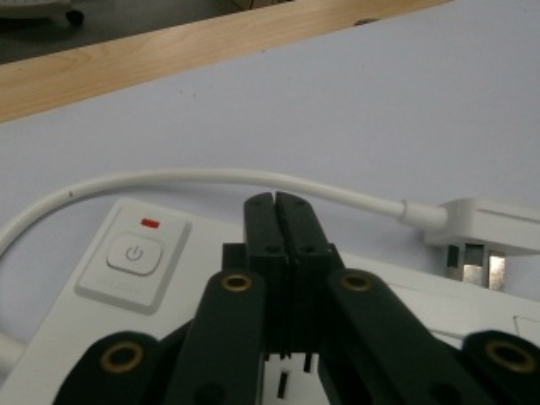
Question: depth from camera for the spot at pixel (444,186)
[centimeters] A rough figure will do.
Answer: 20 centimeters.

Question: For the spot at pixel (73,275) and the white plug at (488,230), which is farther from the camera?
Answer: The white plug at (488,230).

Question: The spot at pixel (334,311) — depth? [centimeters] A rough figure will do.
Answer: 7 centimeters.

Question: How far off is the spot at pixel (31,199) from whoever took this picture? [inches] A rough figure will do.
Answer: 6 inches.

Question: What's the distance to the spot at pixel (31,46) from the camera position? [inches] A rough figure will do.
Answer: 51 inches.

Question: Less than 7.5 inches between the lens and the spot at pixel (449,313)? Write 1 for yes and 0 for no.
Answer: 1

